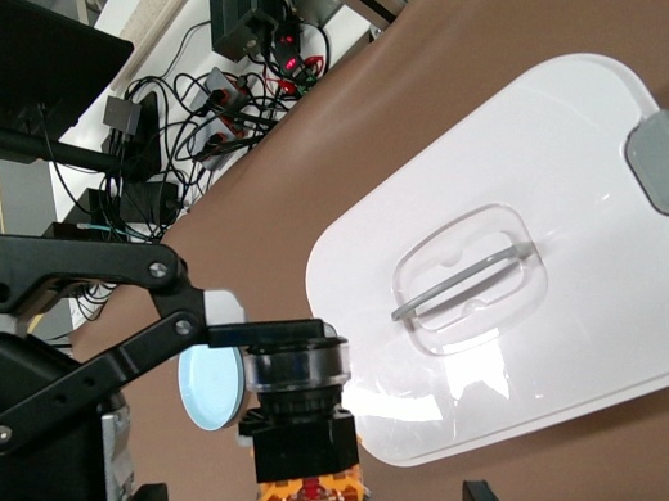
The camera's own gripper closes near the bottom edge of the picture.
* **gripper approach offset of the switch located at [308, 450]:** 0.020 meters
